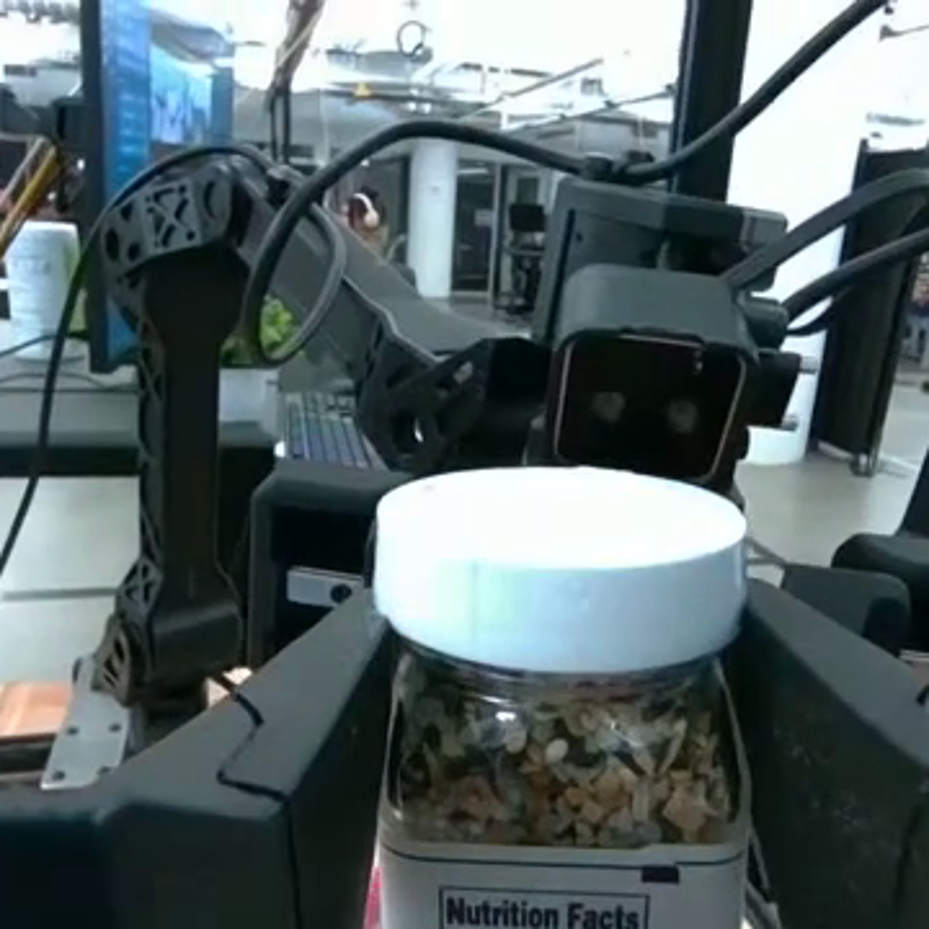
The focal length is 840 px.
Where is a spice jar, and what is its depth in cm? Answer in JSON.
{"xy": [558, 677], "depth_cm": 8.2}
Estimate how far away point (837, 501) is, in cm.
398.6
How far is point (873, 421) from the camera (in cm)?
445.4
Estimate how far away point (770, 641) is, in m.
0.087
